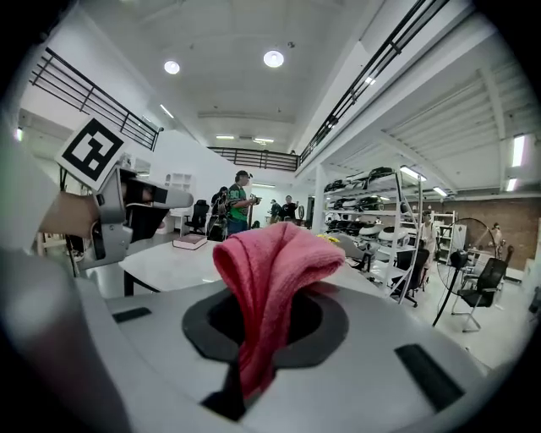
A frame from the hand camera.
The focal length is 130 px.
the surface at 257,143 behind the surface at 262,173 (depth) (m): 1.87
camera proximity the surface at 215,103 vs the surface at 196,213: surface at 196,213
the surface at 326,101/the surface at 275,128 farther from lens: surface at 275,128
the surface at 360,240 camera distance (m): 1.62
est. distance the surface at 326,101 to the surface at 360,240 (m): 4.36
the surface at 215,103–the surface at 275,128 distance (m): 3.24
